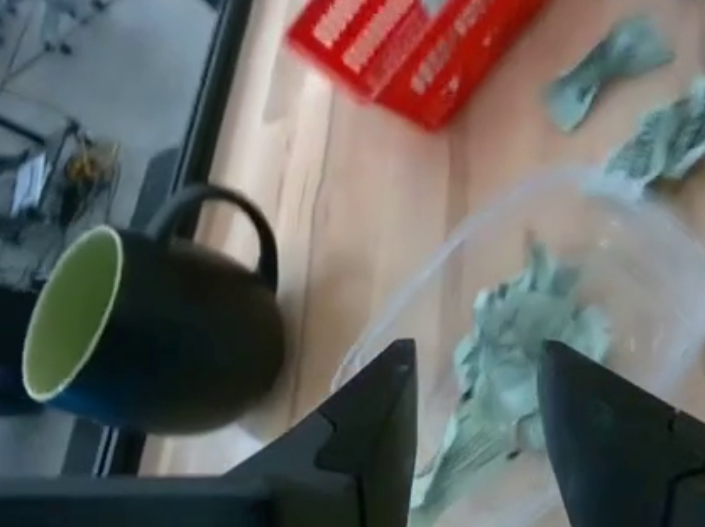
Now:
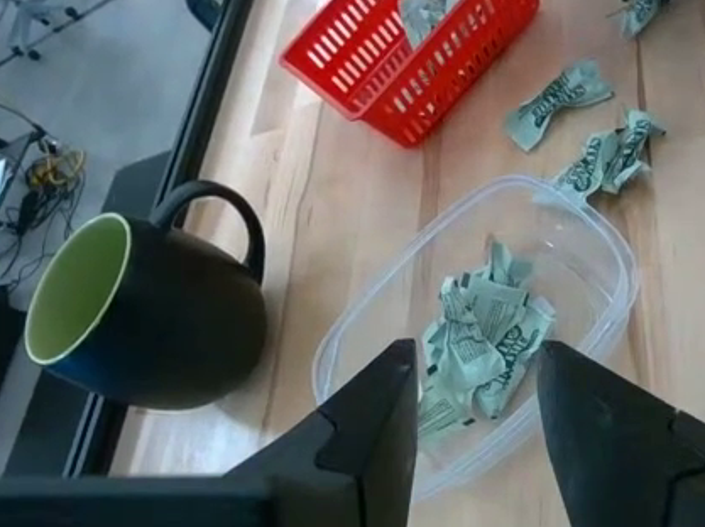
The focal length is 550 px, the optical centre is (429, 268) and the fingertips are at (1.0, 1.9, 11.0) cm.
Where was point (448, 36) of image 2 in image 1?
[470, 0]
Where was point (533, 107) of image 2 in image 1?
[573, 78]
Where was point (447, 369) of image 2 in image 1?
[484, 395]
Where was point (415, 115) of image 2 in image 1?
[436, 95]
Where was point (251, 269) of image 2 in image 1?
[263, 278]
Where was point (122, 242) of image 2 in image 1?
[113, 261]
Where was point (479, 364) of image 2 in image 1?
[522, 390]
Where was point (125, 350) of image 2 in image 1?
[129, 378]
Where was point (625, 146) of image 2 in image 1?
[691, 121]
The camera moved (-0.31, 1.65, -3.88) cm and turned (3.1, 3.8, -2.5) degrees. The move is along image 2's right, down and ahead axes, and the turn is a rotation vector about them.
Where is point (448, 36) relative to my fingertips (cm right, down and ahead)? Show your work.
In image 1: (470, 0)
Lens distortion: small
Corrected for the turn = (470, 0) rotated by (-3.1, -3.8, 2.5) degrees = (444, 38)
Disparity in x = 444 − 448 = -4 px, too small to triangulate
Depth by eye ≈ 30.8 cm
Right of the camera = (x − centre x) × depth / focal length = (448 − 429) × 30.8 / 550 = 1.1 cm
Down from the camera = (y − centre y) × depth / focal length = (36 − 268) × 30.8 / 550 = -13.0 cm
From the fingertips = (right, down, depth) − fingertips = (1.1, -13.0, 30.8) − (1.0, 1.9, 11.0) = (0.1, -14.9, 19.8) cm
Between the fingers? no
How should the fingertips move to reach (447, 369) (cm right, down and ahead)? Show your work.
In image 1: (484, 395)
Lens distortion: small
Corrected for the turn = (484, 395) rotated by (-3.1, -3.8, 2.5) degrees = (442, 428)
Disparity in y = 428 − 369 = 59 px
Pixels from centre = 428 − 268 = 160 px
Depth = (focal length × move down − pixels from centre × move ahead) / disparity = (550 × 1.65 − 160 × (-3.88)) / 59 = (907.5 − (-620.8)) / 59 = 1528.3 / 59 = 25.9 cm
Right of the camera = (x − centre x) × depth / focal length = (447 − 429) × 25.9 / 550 = 0.8 cm
Down from the camera = (y − centre y) × depth / focal length = (369 − 268) × 25.9 / 550 = 4.8 cm
From the fingertips = (right, down, depth) − fingertips = (0.8, 4.8, 25.9) − (1.0, 1.9, 11.0) = (-0.2, 2.9, 14.9) cm
Between the fingers? no
